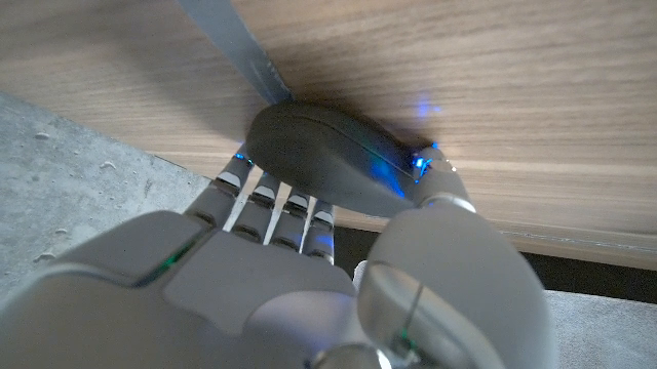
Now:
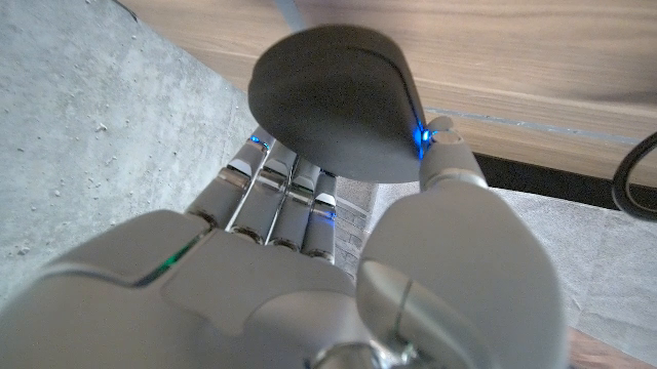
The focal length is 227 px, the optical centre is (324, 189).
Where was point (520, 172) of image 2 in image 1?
[573, 269]
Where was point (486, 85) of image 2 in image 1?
[524, 221]
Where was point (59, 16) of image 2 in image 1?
[170, 200]
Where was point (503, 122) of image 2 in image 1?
[545, 238]
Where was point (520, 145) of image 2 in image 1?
[567, 249]
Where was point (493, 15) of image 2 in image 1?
[528, 197]
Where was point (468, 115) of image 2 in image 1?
[508, 233]
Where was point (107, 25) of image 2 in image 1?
[198, 194]
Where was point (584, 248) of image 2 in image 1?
out of view
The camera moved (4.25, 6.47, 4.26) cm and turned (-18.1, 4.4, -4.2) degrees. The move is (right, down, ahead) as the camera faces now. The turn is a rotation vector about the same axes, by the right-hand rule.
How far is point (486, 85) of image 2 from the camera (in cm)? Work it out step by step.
Match in image 1: (524, 221)
Lens distortion: small, but non-square pixels can throw off triangulation
Estimated depth ≈ 24.0 cm
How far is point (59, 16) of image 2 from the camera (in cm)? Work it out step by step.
Match in image 1: (170, 200)
Lens distortion: small, but non-square pixels can throw off triangulation
Estimated depth ≈ 22.4 cm
